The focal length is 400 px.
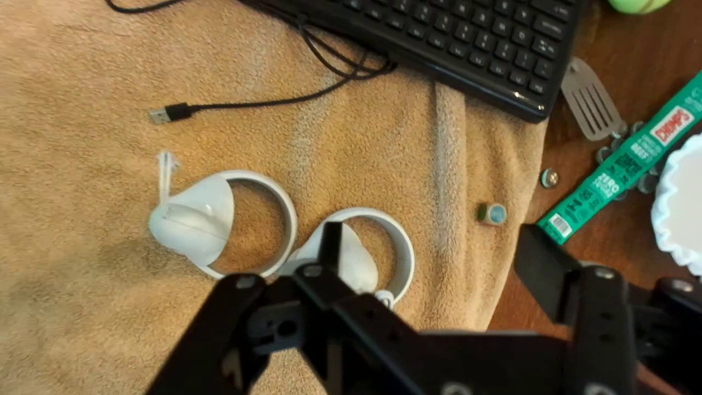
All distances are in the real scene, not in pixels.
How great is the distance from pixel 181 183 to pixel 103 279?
0.10 metres

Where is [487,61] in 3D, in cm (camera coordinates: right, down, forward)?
(11.4, -11.8, 34.5)

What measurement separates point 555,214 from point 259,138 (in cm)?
28.9

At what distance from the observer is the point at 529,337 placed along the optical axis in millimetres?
96

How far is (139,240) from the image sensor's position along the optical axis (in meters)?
0.34

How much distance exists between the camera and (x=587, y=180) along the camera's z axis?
39.5cm

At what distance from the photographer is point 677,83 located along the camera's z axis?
422mm

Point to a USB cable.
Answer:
[263, 103]

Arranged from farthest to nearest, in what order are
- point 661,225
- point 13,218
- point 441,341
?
point 661,225 > point 13,218 > point 441,341

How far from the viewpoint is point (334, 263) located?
5.10 inches

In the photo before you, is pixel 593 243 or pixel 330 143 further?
pixel 593 243

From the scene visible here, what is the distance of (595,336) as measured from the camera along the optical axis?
3.37 inches

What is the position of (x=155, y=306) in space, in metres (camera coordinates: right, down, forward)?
(-0.168, 0.091, 0.339)

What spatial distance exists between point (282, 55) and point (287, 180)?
11.1cm

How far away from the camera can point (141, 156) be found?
33.9cm

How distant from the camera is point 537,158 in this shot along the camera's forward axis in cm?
38.5

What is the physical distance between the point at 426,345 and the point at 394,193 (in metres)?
0.29

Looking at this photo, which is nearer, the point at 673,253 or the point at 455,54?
the point at 455,54
